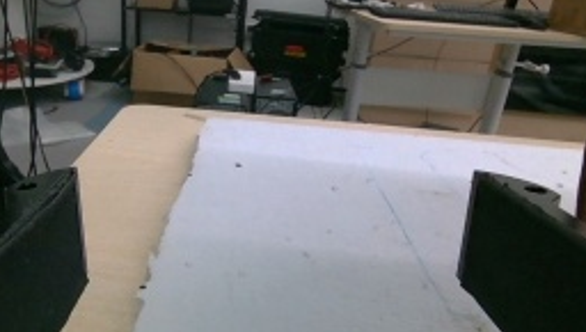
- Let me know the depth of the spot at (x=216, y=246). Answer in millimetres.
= 289
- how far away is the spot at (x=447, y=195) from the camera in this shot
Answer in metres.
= 0.40
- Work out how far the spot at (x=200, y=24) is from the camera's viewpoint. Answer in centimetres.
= 320
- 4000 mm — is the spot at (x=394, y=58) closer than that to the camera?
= Yes
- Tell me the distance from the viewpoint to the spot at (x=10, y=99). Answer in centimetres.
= 242
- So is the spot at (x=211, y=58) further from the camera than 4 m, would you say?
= No
